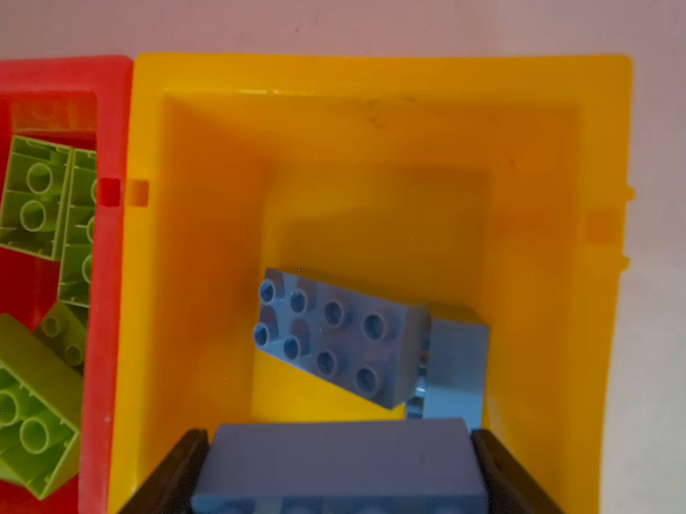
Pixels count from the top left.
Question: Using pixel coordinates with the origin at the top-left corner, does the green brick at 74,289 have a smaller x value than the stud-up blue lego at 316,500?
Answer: yes

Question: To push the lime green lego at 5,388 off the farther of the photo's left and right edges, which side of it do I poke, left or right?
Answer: left

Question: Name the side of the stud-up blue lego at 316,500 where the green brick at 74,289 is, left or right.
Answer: left

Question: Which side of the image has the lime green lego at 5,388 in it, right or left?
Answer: left

